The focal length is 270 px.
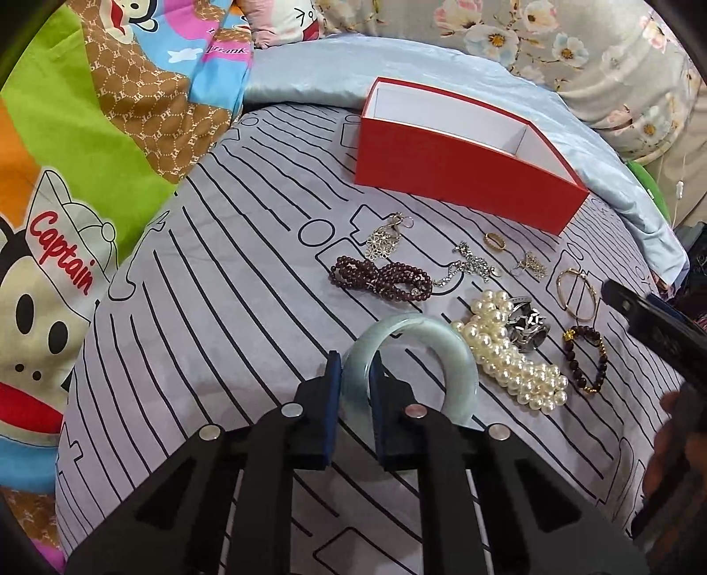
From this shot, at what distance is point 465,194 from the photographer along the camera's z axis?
0.220 m

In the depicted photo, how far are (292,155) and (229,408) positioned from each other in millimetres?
236

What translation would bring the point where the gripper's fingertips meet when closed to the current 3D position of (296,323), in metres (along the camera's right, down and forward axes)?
(-0.033, -0.014, 0.024)

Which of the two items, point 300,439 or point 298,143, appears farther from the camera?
point 298,143

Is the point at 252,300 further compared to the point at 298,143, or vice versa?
the point at 298,143

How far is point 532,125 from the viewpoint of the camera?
269mm

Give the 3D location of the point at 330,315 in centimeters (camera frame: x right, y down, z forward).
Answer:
(-1.4, 1.7, 16.0)

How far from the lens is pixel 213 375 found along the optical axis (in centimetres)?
13.2

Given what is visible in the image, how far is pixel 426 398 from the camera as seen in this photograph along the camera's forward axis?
5.45 inches

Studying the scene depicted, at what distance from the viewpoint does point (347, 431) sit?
12.5 cm

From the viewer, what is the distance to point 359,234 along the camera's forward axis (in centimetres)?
19.6

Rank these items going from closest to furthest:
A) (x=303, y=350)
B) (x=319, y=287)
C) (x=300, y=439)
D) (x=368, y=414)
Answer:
(x=300, y=439), (x=368, y=414), (x=303, y=350), (x=319, y=287)

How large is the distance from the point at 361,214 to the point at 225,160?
6.40 inches

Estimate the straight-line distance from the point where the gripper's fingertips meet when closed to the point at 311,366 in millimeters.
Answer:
27

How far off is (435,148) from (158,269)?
0.752 ft

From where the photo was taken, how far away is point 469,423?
0.132 metres

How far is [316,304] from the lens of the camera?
16.3 centimetres

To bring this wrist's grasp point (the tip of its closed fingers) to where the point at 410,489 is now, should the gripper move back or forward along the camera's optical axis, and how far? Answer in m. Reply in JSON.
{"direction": "back", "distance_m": 0.021}

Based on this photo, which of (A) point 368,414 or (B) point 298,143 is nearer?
(A) point 368,414

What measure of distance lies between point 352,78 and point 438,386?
0.437m

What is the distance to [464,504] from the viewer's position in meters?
0.039

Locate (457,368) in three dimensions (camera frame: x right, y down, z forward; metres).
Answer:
(0.053, 0.042, 0.128)

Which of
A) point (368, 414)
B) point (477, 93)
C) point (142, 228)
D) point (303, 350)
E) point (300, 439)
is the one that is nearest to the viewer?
point (300, 439)

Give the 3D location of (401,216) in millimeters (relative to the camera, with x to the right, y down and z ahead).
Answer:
(37, -55, 205)

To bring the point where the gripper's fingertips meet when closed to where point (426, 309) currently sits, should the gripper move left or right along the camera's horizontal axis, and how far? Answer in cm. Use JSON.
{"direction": "right", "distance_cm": 4.7}

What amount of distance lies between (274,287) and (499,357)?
141mm

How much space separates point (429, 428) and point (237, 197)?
0.218 m
